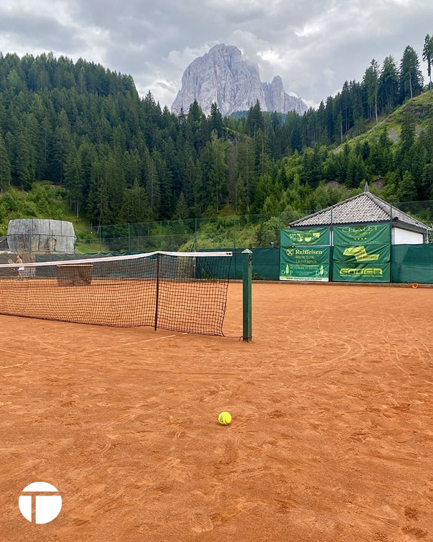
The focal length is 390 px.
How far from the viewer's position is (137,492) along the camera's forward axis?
2.20 metres

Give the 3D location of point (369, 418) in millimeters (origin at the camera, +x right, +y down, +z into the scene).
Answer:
(1266, 1217, 3256)

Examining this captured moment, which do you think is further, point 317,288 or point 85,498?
point 317,288

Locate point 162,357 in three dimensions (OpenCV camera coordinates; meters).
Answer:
(-0.74, 1.19, 5.39)

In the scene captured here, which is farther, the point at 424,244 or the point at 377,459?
the point at 424,244

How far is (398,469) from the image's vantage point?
2.45 m

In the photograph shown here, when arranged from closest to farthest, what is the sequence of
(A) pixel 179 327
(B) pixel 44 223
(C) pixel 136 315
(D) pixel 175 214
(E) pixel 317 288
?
(A) pixel 179 327
(C) pixel 136 315
(E) pixel 317 288
(B) pixel 44 223
(D) pixel 175 214

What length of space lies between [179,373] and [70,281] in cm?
1576

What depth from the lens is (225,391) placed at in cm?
395

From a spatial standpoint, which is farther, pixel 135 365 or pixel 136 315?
pixel 136 315

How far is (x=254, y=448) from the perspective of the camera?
2.72 m

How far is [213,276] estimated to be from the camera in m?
22.7

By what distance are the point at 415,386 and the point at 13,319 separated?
875 cm

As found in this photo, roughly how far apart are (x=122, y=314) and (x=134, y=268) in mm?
14266

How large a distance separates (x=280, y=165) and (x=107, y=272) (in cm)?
6296

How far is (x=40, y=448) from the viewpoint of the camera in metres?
2.74

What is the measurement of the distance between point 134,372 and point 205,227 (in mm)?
28109

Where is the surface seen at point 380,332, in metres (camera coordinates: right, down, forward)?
(2.98, 1.11, 7.14)

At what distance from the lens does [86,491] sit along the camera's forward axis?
221cm

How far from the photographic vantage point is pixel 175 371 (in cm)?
469

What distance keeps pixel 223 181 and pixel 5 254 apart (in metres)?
54.1

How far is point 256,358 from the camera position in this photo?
529cm

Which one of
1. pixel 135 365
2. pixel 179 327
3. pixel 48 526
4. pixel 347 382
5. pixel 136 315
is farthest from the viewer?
pixel 136 315
